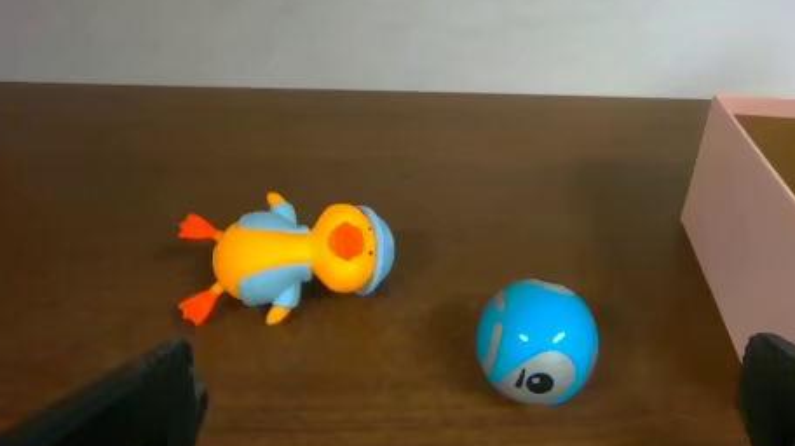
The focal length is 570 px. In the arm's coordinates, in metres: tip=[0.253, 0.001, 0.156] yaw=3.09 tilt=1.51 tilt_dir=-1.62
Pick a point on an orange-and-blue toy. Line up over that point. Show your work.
Orange-and-blue toy: at (271, 251)
Where the gripper would land: below the image
Gap right in the image ≈ -0.109 m
Gap up in the image ≈ 0.180 m
Image right, in the arm's axes = (cos(yaw), sin(yaw)) = (cos(3.09), sin(3.09)) = (-0.999, 0.052)
Image up, in the arm's axes = (-sin(yaw), cos(yaw)) = (-0.052, -0.999)
Move = gap right × image right + gap up × image up = -0.109 × (-0.999, 0.052) + 0.180 × (-0.052, -0.999) = (0.100, -0.185) m
Target = tip + move = (0.253, 0.001) + (0.100, -0.185) = (0.353, -0.184) m
Length of the move = √(0.100² + (-0.185)²) = 0.210 m
Lined up already (within 0.02 m)? 0.210 ≥ 0.02, so no
